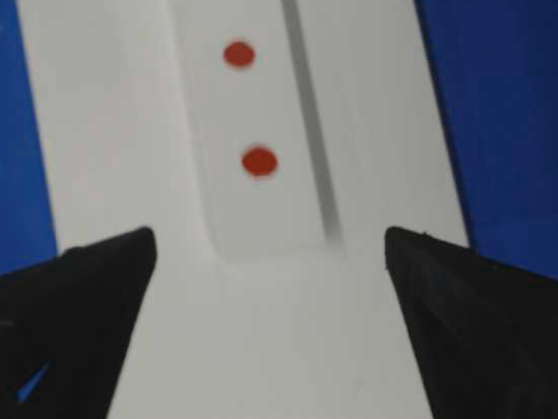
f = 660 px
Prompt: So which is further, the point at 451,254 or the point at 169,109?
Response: point at 169,109

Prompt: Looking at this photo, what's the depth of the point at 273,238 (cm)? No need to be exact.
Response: 35

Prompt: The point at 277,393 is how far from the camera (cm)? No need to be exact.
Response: 35

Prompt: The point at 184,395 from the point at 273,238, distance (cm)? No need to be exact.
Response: 10

